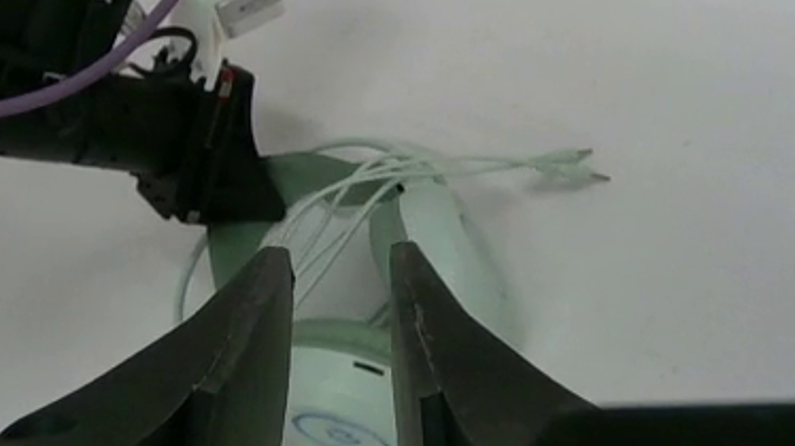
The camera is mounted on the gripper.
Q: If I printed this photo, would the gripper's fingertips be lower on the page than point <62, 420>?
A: No.
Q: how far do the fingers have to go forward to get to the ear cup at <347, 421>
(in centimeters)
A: Approximately 7.7 cm.
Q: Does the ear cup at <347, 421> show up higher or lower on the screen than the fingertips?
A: Lower.
